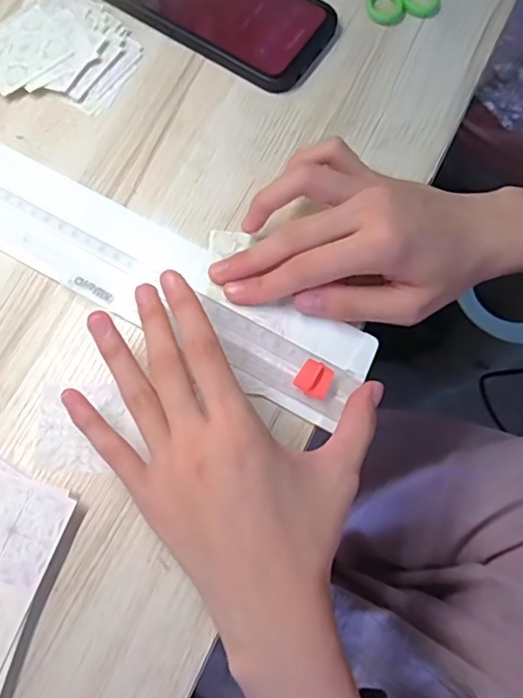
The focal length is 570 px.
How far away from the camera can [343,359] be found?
1.060 ft

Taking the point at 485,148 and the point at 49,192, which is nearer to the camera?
the point at 49,192

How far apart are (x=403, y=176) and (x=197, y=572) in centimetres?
26.9

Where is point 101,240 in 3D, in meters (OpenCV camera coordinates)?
(-0.096, -0.065, 0.333)

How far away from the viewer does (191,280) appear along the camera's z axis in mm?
329

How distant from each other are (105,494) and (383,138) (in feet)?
0.918

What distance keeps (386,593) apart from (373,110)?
37.6cm

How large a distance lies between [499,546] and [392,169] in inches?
12.04

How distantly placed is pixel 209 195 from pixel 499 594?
345 mm

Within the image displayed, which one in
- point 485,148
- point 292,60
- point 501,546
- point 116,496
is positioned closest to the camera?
point 116,496

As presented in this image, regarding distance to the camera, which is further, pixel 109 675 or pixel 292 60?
pixel 292 60

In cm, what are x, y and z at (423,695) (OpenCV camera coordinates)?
(11.5, 24.8, 41.7)

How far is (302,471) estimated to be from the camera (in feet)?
0.878

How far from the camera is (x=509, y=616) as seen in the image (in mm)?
405

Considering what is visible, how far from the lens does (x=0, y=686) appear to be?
26.3 centimetres

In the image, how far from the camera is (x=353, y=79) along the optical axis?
0.382m

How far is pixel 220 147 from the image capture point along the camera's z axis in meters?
0.362

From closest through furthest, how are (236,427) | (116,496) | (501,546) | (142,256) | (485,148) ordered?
(236,427) → (116,496) → (142,256) → (501,546) → (485,148)

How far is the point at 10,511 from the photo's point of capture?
28.2 centimetres

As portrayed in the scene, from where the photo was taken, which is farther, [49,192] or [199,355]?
[49,192]

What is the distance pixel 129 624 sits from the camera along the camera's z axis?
28.1cm

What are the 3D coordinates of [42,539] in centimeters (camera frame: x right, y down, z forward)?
(-11.0, 9.5, 28.0)

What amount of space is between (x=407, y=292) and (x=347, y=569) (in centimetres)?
30.5
